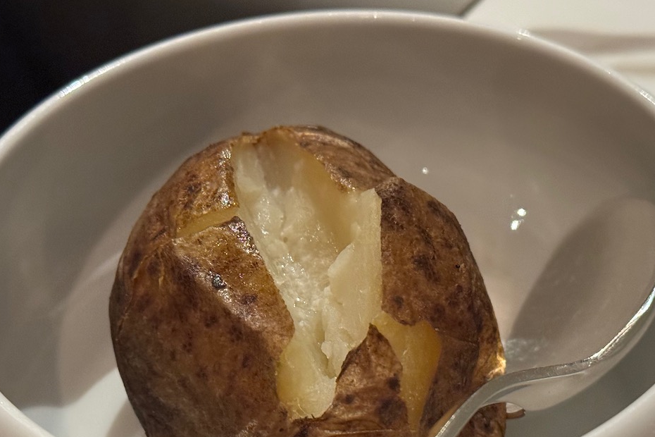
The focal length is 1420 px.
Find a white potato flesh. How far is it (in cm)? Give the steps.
Pixel: (311, 261)
Edges: (286, 140), (328, 407)
Size in pixels = √((328 − 286)² + (407 − 140)²) = 270 px
Physical size ≈ 6.0 cm
Distance from the camera = focal length × physical size / size in pixels = 1420 × 6.0 / 270 = 31.6 cm
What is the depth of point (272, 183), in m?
0.332
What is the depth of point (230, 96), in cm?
38.3
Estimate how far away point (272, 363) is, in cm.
29.7
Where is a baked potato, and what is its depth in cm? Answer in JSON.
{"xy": [300, 320], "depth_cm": 30.8}
